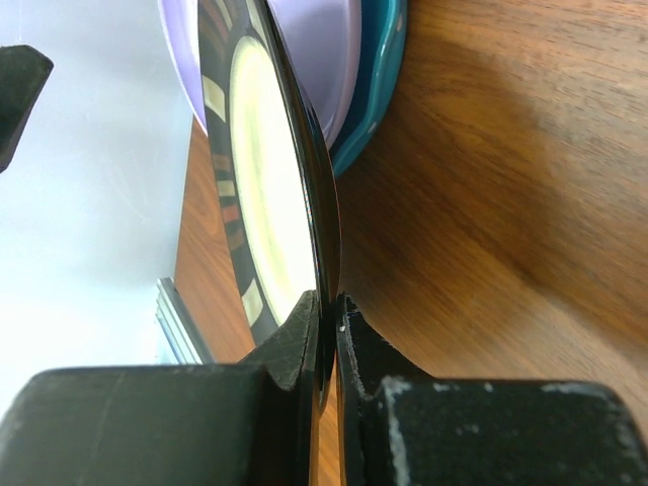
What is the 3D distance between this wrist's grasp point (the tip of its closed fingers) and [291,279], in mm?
65

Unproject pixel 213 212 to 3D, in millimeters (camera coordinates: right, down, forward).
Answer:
(-125, -39, 419)

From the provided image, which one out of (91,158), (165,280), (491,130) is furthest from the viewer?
(165,280)

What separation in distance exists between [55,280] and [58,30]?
0.291m

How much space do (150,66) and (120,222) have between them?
7.61 inches

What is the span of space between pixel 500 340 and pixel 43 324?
1.860 ft

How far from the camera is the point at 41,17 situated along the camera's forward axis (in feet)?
1.098

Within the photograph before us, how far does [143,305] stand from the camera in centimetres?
59.2

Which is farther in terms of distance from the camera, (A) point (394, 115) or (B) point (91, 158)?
(B) point (91, 158)

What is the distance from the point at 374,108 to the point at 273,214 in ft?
0.252

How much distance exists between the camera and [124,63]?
38.7 centimetres

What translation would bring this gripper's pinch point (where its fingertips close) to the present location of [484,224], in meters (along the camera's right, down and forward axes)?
(0.073, -0.030, 0.037)

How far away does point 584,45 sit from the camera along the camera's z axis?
0.478 ft

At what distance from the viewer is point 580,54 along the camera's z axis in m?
0.147

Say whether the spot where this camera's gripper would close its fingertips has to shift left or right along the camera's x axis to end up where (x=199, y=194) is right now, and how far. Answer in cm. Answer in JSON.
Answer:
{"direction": "left", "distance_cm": 14.5}

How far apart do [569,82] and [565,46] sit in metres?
0.014

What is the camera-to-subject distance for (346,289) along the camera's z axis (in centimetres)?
26.8

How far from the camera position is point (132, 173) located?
46.0cm

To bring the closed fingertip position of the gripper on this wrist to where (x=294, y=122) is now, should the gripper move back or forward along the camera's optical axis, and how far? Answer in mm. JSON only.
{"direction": "back", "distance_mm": 41}

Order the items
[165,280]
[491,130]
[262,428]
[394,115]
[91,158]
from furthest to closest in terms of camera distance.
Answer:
[165,280]
[91,158]
[394,115]
[491,130]
[262,428]

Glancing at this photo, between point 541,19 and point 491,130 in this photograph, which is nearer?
point 541,19

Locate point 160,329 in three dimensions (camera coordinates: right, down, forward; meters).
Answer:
(-0.264, 0.123, 0.609)

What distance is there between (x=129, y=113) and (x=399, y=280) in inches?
13.92

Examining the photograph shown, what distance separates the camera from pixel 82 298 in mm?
526

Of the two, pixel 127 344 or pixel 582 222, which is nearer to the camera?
pixel 582 222

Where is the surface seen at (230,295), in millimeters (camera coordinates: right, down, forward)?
(-106, 47, 414)

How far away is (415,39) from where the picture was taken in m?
0.201
